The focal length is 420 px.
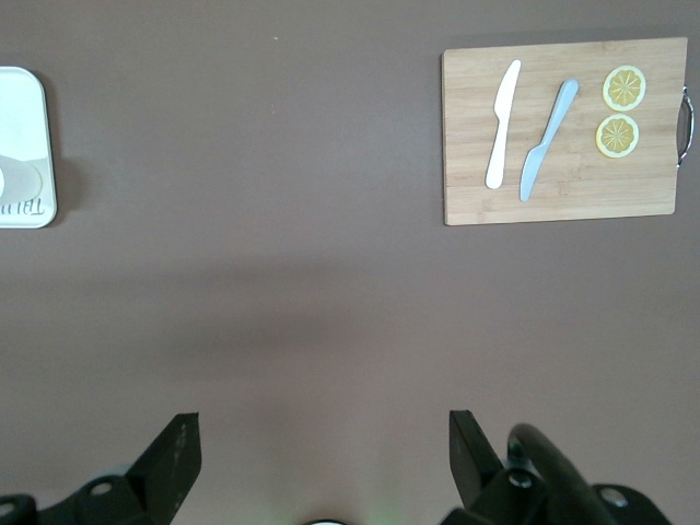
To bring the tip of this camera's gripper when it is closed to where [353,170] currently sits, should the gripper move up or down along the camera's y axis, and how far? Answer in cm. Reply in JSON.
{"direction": "up", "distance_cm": 19.5}

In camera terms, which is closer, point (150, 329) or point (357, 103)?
point (357, 103)

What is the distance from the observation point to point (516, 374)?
2.151 ft

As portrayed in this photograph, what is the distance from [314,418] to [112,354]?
0.329 metres

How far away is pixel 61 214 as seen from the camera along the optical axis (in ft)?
2.026

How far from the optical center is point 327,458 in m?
0.678

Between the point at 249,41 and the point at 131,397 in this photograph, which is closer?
the point at 249,41

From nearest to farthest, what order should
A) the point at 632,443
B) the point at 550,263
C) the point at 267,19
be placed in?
the point at 267,19 < the point at 550,263 < the point at 632,443

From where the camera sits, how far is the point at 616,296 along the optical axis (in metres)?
0.636

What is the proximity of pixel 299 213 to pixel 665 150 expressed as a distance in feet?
1.740

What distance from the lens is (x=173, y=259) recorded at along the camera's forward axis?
62.8 centimetres

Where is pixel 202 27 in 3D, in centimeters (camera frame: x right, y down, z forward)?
(-20.6, -32.6, 57.8)

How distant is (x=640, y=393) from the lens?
0.660m

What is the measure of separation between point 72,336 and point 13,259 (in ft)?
0.465

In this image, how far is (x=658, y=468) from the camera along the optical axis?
0.681m

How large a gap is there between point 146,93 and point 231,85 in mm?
121

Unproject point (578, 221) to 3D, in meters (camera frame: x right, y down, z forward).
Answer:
(0.331, -0.063, 0.618)

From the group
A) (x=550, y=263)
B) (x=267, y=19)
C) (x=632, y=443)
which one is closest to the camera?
(x=267, y=19)

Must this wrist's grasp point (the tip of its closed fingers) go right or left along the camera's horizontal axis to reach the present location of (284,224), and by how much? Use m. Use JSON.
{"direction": "left", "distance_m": 0.088}

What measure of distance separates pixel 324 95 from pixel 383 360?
39.9cm

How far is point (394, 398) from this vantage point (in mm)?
662

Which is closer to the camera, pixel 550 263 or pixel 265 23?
pixel 265 23

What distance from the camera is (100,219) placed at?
0.619 meters

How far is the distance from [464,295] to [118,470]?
0.614 meters

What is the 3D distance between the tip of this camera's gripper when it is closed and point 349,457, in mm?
572

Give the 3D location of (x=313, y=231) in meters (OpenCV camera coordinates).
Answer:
(-0.057, -0.048, 0.621)

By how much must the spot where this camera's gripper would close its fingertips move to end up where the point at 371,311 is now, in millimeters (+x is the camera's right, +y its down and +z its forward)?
(39, 11, 476)
